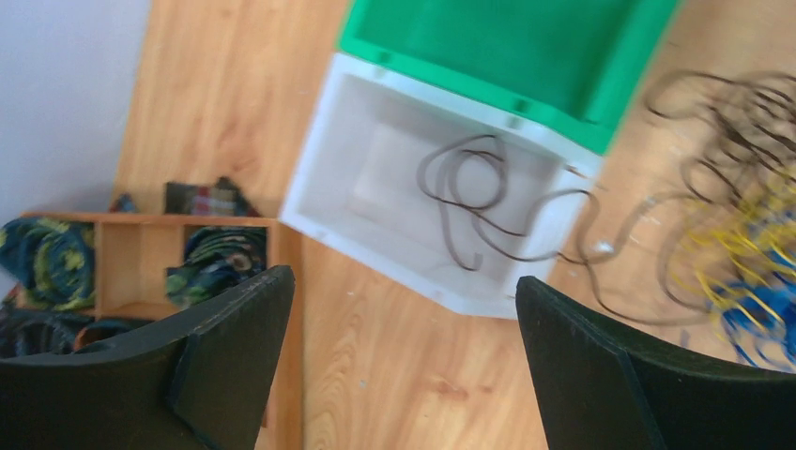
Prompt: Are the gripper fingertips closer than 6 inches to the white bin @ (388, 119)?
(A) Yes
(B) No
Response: B

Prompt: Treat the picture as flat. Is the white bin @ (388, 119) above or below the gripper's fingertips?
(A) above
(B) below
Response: A

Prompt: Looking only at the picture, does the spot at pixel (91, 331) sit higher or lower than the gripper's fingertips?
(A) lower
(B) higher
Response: A

